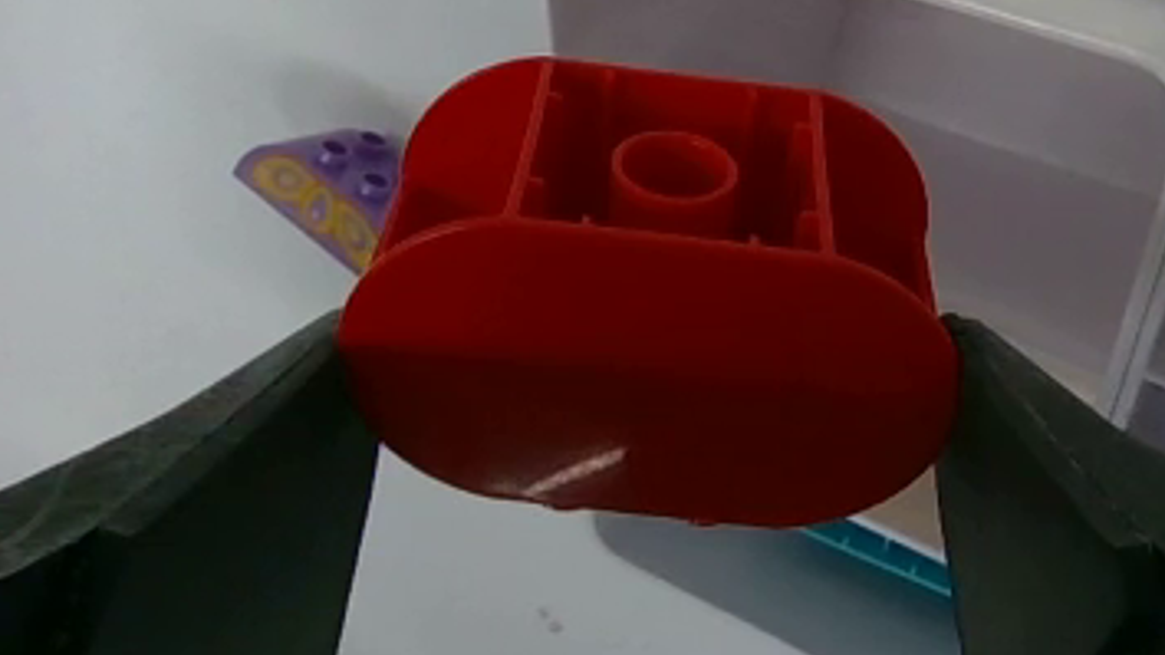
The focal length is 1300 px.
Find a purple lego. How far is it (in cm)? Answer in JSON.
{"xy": [327, 179], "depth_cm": 35.0}
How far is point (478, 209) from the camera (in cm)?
14.5
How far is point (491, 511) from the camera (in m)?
0.385
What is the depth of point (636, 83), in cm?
15.1
